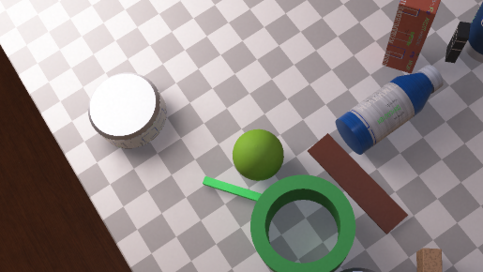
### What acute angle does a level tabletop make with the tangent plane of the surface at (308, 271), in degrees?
Roughly 0 deg.

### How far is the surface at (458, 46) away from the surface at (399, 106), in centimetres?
Roughly 10.3 cm.

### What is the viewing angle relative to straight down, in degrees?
Roughly 23 deg.

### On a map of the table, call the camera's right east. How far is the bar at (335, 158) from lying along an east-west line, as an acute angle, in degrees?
Roughly 50 deg.

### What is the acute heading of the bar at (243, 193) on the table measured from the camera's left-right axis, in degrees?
Roughly 20 deg.

